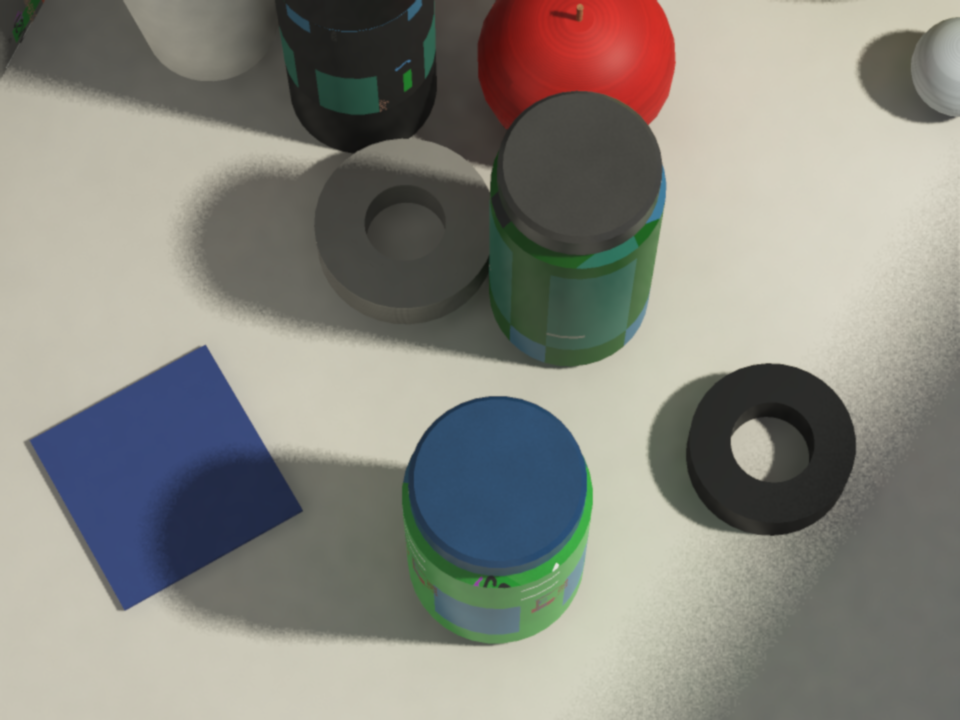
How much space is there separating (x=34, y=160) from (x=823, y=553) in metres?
0.352

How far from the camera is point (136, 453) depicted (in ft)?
3.532

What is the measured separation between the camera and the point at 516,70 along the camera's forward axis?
41.91 inches

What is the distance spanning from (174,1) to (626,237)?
19.8 centimetres

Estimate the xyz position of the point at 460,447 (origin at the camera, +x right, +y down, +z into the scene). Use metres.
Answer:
(-0.007, 0.030, 0.963)

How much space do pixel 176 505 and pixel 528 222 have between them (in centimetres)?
19.8

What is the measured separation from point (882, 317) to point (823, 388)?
49 mm

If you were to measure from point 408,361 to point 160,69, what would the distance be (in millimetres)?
162

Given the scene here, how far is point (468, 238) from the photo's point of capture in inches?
42.83

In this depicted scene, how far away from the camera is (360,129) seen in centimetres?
109.6

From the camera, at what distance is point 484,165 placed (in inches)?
44.03

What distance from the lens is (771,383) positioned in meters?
1.069

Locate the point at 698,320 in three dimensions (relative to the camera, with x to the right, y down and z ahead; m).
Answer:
(0.086, -0.016, 1.097)

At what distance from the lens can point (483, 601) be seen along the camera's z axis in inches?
38.88

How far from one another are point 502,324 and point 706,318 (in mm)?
82

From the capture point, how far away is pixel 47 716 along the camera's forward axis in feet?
3.435

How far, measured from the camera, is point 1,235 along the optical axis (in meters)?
1.109

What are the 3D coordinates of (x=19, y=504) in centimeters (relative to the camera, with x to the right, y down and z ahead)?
(-17.8, 5.6, 107.3)
